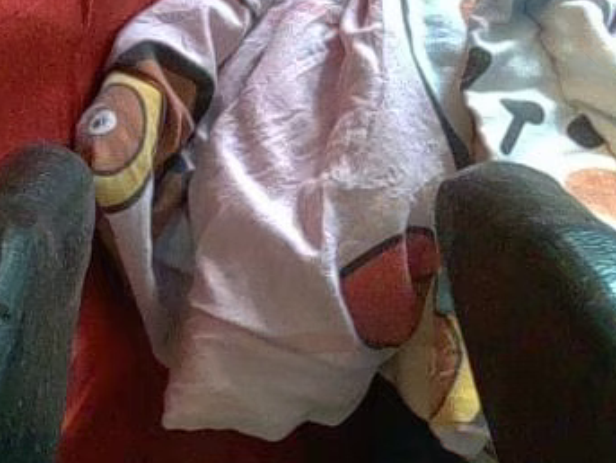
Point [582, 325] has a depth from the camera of 2.8 inches.
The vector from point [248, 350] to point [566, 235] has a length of 9.5 inches.
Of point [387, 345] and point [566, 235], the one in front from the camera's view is point [566, 235].
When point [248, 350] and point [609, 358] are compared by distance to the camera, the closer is point [609, 358].
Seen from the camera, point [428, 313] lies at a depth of 12.8 inches.
